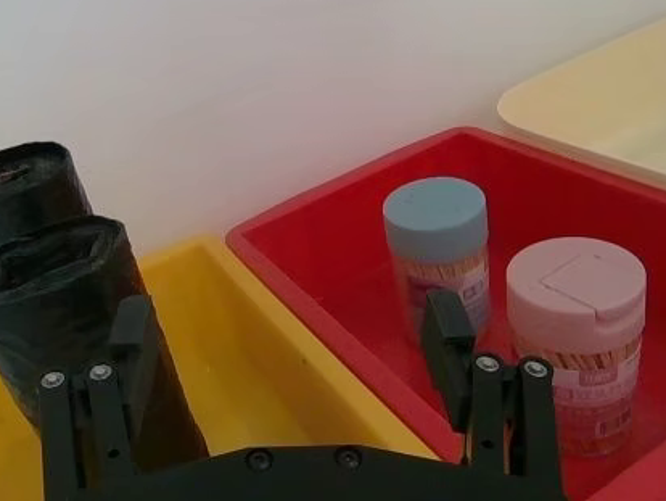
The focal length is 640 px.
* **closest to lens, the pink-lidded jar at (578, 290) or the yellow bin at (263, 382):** The pink-lidded jar
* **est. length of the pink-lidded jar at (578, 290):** 9 cm
